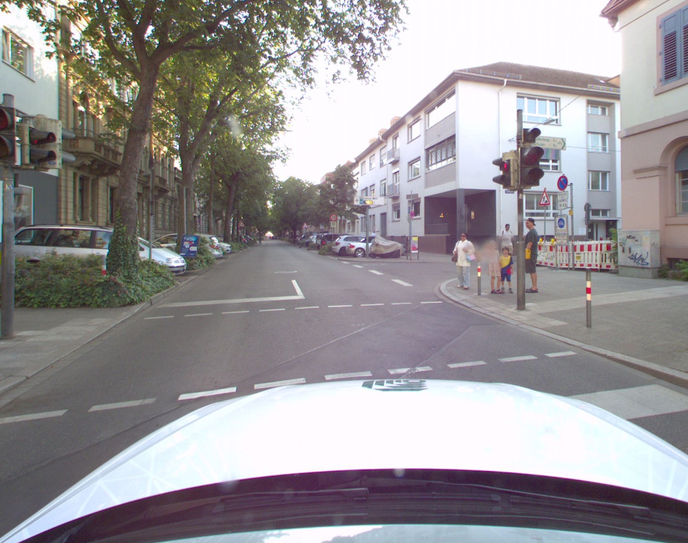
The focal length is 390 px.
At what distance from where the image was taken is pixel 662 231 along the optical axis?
10.4 m

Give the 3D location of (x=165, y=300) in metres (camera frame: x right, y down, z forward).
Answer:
(-4.11, 0.62, 9.91)

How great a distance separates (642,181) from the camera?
425 inches

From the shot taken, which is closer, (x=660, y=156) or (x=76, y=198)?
(x=660, y=156)

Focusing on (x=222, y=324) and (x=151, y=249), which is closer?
(x=222, y=324)

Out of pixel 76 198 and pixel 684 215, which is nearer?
pixel 684 215

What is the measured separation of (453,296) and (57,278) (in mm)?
8391

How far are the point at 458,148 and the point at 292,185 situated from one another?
4396 cm

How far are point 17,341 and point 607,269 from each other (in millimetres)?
15588

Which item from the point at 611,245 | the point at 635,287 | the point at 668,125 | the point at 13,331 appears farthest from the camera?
the point at 611,245

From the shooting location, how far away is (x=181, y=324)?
720 centimetres

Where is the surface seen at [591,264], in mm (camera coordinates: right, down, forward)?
(8997, -212, 13269)

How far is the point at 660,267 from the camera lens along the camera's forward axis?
407 inches

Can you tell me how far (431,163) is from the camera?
26427 millimetres

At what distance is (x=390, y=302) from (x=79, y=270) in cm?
723

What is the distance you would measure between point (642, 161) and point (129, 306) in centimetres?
1416

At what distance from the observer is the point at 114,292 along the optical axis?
8674mm

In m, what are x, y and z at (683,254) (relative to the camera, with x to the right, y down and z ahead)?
(9.39, -0.42, 9.77)

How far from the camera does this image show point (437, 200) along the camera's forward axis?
90.6 ft

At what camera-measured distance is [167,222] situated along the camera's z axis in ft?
125

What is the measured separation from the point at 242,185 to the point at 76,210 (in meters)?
21.7

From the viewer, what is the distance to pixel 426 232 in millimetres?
27629

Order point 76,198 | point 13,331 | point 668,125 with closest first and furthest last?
point 13,331, point 668,125, point 76,198
